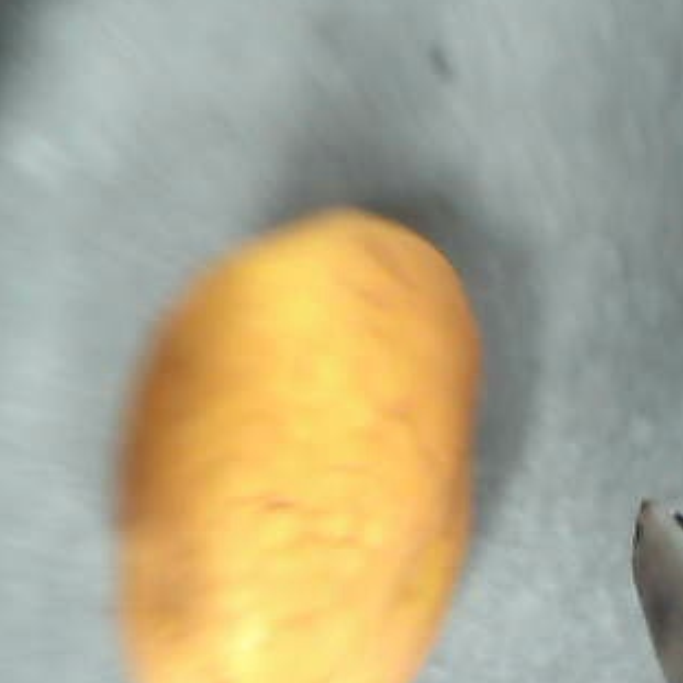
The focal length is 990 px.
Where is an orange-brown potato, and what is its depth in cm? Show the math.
Pixel: (299, 460)
Edges: (121, 479), (469, 501)
Span in pixels = √((469 − 121)² + (501 − 479)²) = 349 px
Actual span ≈ 5.7 cm
Depth = focal length × actual span / span in pixels = 990 × 5.7 / 349 = 16.2 cm
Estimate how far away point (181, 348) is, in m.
0.162
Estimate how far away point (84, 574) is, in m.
0.209
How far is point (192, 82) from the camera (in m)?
0.214
